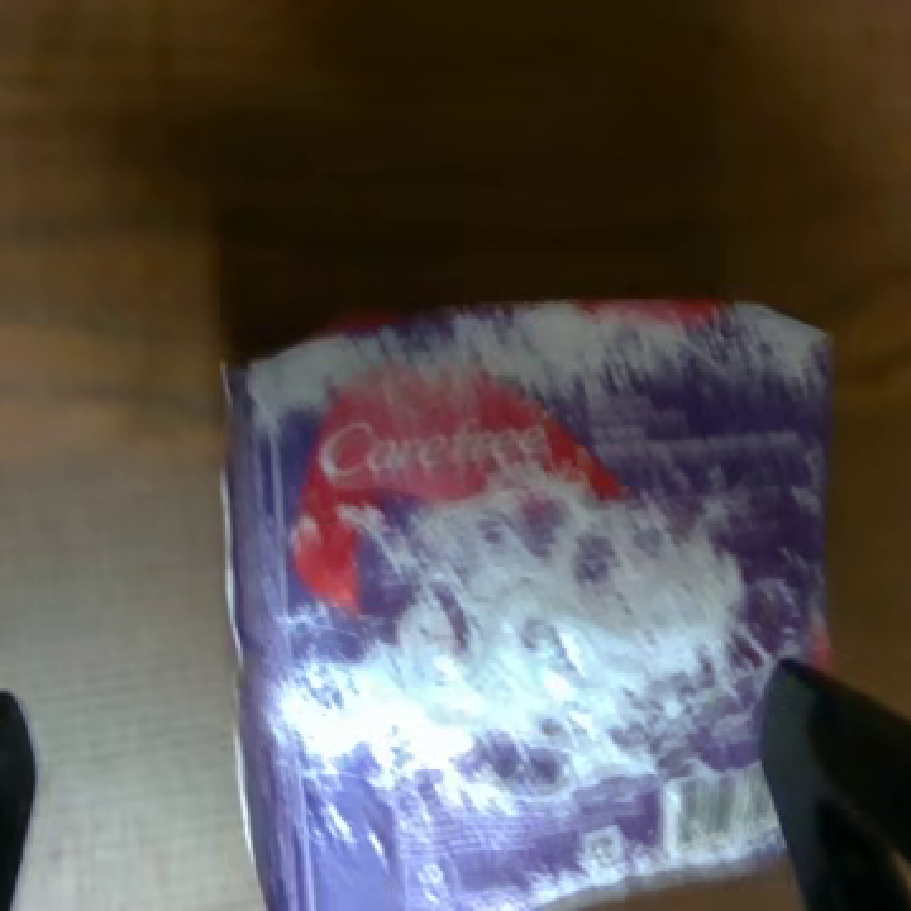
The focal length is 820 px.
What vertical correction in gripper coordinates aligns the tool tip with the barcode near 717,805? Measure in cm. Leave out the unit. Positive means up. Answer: -6.1
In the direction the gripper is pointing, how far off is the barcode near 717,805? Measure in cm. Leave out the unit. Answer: 4.8
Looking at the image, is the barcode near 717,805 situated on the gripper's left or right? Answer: right
